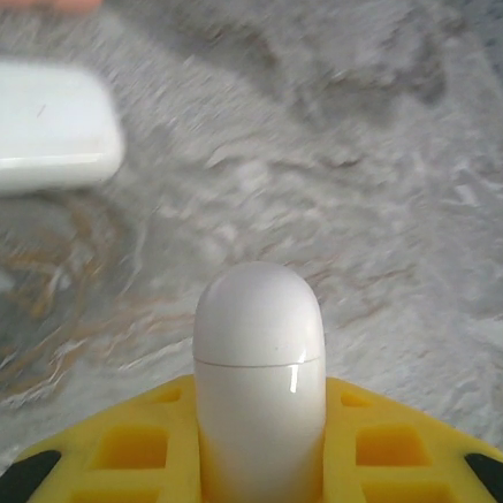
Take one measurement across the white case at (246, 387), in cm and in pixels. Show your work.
True size ~ 1.9 cm
Endpoints: (196, 387), (325, 387)
Size in the image = 325 - 196 = 129 px
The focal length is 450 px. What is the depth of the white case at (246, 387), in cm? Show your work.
Depth = focal length * true size / size in the image = 450 * 1.9 / 129 = 6.6 cm
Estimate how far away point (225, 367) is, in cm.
6.4
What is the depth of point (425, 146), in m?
0.358
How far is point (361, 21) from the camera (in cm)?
35.7
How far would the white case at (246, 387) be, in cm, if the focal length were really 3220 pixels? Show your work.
Depth = focal length * true size / size in the image = 3220 * 1.9 / 129 = 47.4 cm
